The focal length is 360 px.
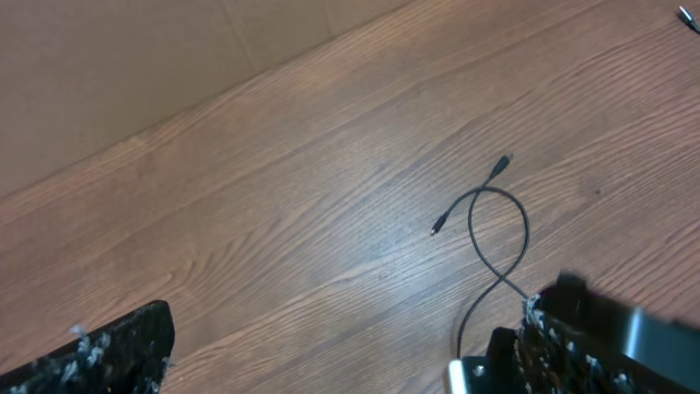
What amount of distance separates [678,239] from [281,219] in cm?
56.4

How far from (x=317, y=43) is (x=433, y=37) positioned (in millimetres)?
204

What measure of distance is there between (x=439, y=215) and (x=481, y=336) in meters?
0.174

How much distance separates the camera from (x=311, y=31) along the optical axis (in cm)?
60.0

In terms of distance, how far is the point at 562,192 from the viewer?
521mm

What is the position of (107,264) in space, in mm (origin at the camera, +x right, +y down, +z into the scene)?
(-379, 104, 547)

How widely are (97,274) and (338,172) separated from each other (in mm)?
404

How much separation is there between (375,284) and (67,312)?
0.467 metres

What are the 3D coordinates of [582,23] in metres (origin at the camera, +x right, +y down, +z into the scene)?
(0.395, -0.298, 0.602)

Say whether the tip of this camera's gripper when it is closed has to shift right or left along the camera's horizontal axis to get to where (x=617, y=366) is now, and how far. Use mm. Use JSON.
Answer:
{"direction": "right", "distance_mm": 49}

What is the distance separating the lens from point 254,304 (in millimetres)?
511

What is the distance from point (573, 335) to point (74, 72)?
61.0cm

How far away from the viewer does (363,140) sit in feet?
1.877

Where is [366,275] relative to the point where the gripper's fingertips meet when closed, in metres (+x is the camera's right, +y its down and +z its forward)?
(0.023, 0.077, 0.414)

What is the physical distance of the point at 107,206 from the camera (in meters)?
0.577

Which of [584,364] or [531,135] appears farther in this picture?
[531,135]

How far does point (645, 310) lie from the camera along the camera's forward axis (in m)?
0.467

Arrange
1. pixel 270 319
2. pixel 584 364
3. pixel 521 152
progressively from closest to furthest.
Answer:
pixel 584 364
pixel 270 319
pixel 521 152

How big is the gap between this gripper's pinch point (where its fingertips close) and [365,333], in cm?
42.1

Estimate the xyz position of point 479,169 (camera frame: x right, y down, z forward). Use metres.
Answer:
(0.195, -0.043, 0.542)

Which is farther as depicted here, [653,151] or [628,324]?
[653,151]

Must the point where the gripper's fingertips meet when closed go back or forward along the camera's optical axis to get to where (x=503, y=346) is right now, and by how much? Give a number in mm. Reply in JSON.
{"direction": "forward", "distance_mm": 204}

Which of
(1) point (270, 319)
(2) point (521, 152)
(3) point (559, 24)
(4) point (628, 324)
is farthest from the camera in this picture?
(3) point (559, 24)

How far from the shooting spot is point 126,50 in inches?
18.88

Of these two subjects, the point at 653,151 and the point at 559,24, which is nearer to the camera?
the point at 653,151

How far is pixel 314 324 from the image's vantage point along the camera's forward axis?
1.627ft

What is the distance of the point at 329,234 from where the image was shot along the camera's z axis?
1.745 feet
